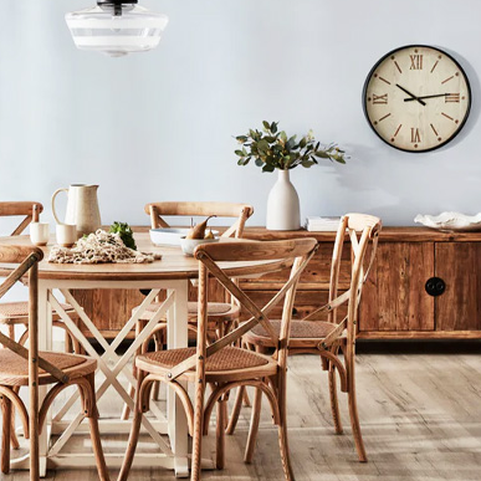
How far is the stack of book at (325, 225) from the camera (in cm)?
480.5
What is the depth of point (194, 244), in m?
3.105
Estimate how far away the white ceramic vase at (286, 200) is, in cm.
483.6
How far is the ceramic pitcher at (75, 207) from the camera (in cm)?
342.8
